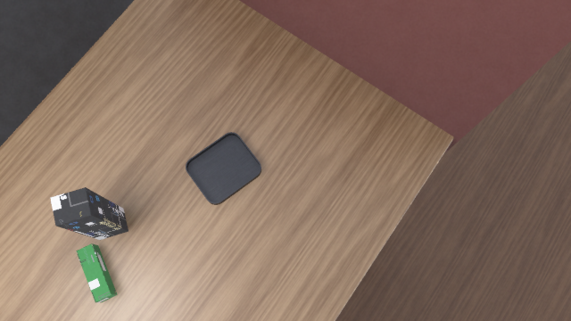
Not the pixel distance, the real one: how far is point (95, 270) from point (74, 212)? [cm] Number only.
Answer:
16.4
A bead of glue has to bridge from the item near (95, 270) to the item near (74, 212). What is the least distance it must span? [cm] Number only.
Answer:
1.0
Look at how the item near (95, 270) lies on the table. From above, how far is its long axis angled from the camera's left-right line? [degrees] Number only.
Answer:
64
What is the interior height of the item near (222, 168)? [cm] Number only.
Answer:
1.1
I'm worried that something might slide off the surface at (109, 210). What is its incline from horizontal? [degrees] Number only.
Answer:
90
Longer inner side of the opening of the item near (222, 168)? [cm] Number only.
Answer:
11.2
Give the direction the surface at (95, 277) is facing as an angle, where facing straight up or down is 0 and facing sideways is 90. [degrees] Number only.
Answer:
0
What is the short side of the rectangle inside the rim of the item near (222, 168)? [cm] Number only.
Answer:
9.6
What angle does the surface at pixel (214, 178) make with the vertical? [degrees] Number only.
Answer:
90
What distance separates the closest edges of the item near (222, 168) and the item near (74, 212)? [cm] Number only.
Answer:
13.1
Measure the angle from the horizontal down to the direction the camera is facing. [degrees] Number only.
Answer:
74
